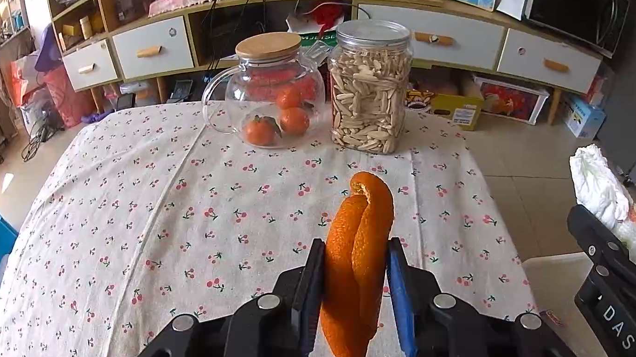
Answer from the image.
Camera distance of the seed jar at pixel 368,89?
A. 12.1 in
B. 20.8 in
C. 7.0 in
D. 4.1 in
A. 12.1 in
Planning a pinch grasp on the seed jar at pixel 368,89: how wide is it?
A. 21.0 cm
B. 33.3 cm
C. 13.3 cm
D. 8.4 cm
D. 8.4 cm
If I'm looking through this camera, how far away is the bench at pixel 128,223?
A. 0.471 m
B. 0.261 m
B. 0.261 m
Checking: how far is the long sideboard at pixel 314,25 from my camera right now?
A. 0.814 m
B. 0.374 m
A. 0.814 m
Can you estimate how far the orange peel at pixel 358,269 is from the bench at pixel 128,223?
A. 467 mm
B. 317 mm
B. 317 mm
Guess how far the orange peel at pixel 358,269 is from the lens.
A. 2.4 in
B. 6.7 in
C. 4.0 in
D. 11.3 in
C. 4.0 in
